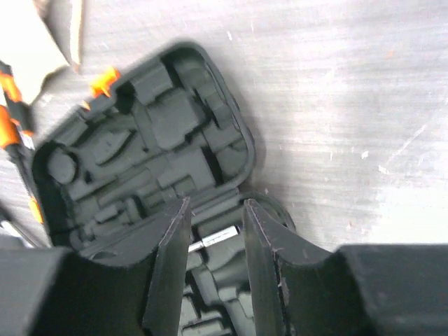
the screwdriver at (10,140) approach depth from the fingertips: 0.175 m
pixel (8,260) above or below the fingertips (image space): Below
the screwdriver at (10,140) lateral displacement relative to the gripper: Left: 0.271 m
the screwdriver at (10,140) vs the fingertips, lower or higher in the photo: Higher
